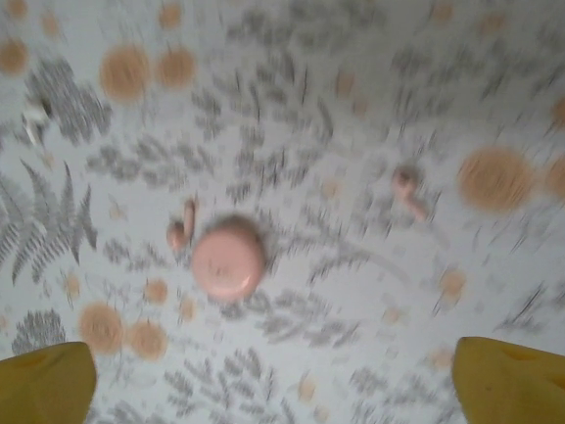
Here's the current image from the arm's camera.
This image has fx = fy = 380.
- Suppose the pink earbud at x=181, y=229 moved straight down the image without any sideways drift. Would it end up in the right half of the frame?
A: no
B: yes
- A
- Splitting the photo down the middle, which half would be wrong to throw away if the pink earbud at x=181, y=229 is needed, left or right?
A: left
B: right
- A
